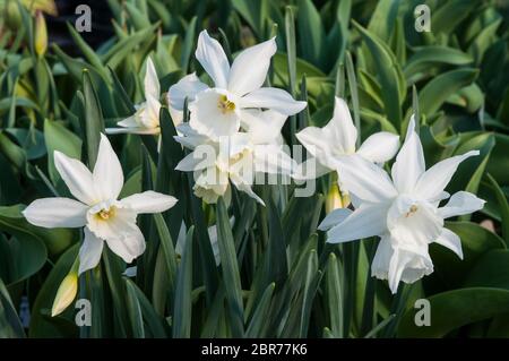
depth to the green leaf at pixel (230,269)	70 cm
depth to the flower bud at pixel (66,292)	70 cm
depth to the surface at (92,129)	72 cm
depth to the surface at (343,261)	78 cm
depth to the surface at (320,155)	70 cm
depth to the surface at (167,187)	74 cm
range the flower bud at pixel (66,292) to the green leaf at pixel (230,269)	8 cm
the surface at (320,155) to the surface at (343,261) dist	10 cm
